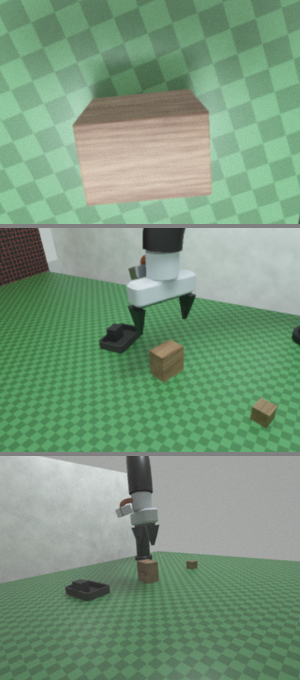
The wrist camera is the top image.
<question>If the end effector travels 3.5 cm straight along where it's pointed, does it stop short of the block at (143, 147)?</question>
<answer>yes</answer>
